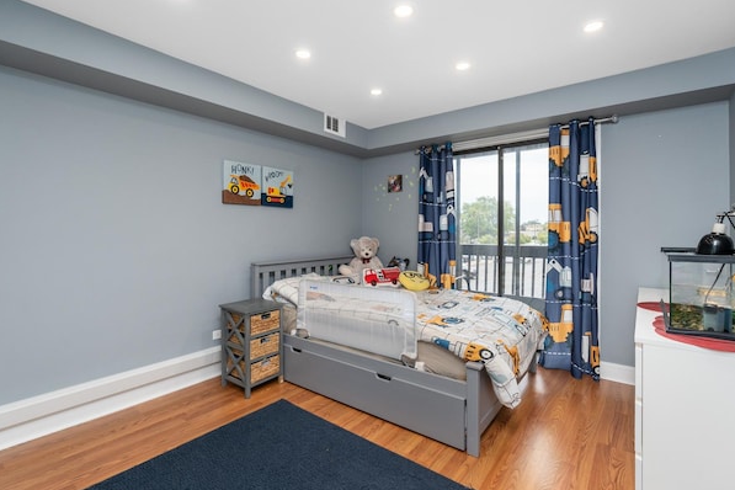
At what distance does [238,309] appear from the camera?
2917mm

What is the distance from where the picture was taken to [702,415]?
137cm

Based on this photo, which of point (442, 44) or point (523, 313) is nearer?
point (442, 44)

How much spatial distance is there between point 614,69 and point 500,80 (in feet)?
2.76

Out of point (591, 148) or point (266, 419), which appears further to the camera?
point (591, 148)

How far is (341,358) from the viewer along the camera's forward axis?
8.93 ft

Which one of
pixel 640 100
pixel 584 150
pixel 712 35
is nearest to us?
pixel 712 35

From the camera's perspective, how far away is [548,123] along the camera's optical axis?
3.31 m

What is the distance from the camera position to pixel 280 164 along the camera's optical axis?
378cm

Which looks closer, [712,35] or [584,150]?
[712,35]

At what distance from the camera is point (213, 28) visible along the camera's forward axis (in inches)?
86.0

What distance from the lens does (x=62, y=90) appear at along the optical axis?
2.38 metres

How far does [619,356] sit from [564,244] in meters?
1.11

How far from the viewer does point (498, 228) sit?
3881 millimetres

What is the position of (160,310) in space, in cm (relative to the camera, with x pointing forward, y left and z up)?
(290, 173, -55)

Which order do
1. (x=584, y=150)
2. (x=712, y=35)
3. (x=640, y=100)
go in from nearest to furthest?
(x=712, y=35) → (x=640, y=100) → (x=584, y=150)

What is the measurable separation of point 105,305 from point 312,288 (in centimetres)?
154

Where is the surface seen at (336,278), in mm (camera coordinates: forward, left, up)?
(3763, 335, -366)

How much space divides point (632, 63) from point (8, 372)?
4.81 meters

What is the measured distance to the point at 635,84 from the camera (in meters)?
2.70

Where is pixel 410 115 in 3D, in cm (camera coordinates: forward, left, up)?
(377, -47, 143)

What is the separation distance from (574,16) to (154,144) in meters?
3.14

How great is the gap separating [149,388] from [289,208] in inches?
82.5
